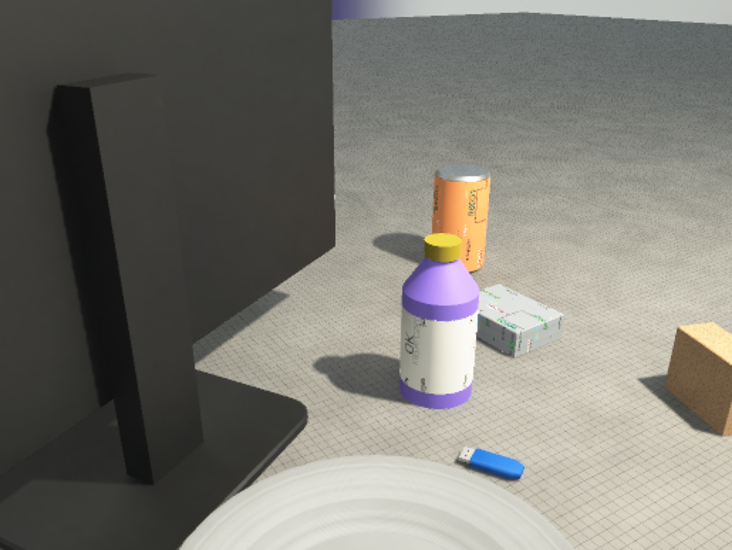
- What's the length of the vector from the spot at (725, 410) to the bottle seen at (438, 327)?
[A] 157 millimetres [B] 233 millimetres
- B
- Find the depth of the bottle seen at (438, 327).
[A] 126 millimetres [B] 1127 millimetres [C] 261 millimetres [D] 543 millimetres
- D
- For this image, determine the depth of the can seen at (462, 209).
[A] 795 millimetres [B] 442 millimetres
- A
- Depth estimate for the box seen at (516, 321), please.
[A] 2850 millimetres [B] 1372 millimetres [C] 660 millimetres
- C
